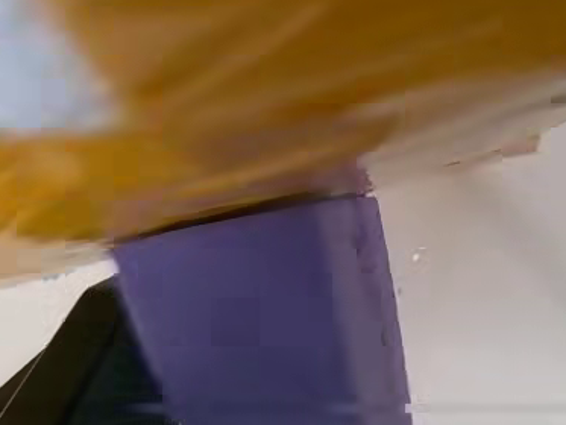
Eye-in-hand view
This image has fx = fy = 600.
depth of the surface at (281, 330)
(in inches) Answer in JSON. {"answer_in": 2.6}
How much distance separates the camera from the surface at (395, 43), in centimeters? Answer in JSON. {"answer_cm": 7.8}
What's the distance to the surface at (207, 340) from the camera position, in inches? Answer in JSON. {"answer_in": 2.7}
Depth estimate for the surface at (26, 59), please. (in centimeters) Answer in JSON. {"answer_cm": 7.1}
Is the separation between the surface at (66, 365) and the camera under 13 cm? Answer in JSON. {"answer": true}
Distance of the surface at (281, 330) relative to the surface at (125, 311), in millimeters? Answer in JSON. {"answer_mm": 19}
